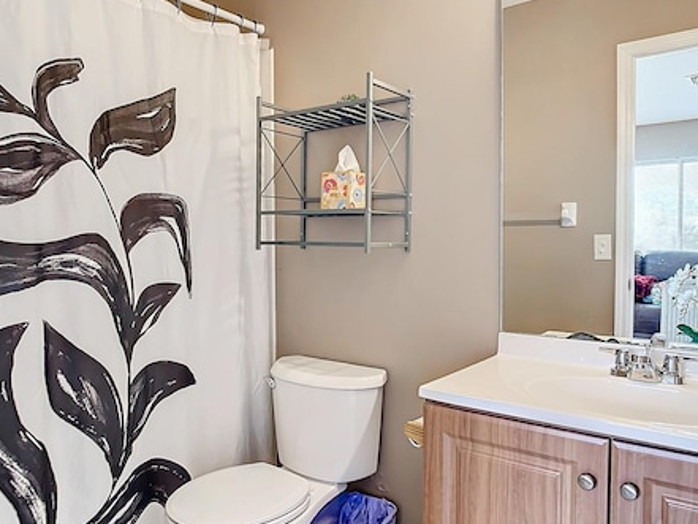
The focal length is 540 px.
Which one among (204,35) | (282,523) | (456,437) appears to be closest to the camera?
(456,437)

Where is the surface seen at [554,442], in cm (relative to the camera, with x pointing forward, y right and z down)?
(115, 42, 37)

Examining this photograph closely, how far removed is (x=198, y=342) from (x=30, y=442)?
0.60m

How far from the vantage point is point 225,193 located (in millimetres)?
2029

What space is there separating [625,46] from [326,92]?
0.99 meters

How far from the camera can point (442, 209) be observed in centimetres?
175

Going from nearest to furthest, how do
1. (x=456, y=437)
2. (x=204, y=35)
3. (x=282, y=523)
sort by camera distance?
1. (x=456, y=437)
2. (x=282, y=523)
3. (x=204, y=35)

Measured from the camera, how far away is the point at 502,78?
161 centimetres

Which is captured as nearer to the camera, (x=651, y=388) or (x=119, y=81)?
(x=651, y=388)

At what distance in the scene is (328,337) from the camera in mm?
2055

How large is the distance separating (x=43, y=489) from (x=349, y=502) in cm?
97

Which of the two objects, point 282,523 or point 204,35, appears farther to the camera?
point 204,35

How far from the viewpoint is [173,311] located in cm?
188

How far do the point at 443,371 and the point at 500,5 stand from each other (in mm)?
1133

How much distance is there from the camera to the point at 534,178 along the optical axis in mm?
1595

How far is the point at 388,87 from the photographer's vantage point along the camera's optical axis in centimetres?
173

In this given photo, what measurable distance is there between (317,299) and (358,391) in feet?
1.38

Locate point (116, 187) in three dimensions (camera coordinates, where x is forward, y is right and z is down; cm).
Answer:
(171, -74, -24)

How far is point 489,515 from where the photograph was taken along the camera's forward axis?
1240mm

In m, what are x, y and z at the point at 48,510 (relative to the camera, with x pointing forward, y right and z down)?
(1.56, -0.86, 0.70)

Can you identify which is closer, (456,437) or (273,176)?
(456,437)

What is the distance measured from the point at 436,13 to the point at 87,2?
1.08m

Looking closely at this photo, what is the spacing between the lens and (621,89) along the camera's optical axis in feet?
4.83
